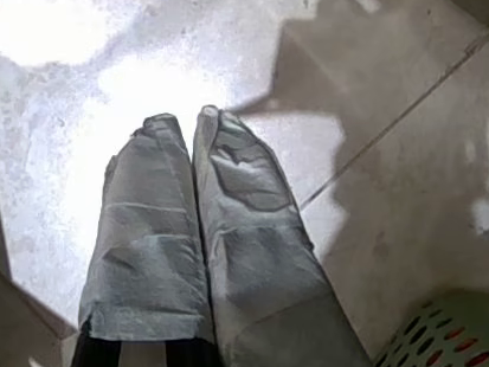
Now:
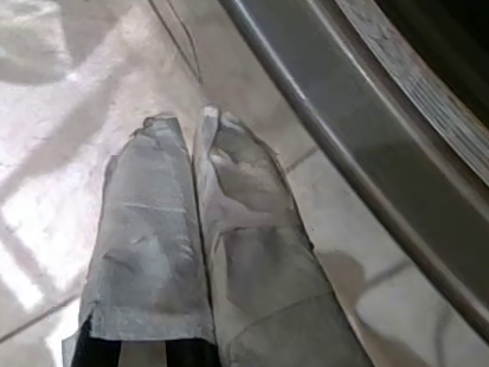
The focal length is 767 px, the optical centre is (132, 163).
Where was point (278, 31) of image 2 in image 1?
out of view
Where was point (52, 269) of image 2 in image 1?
out of view
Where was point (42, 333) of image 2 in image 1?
out of view
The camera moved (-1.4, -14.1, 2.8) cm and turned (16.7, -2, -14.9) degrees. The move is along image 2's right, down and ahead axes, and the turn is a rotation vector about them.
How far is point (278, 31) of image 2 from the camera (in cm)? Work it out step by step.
Same point in image 1: out of view, so can't triangulate
Depth ≈ 33.0 cm
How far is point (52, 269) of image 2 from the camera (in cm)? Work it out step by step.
Same point in image 1: out of view, so can't triangulate
Depth ≈ 63.9 cm
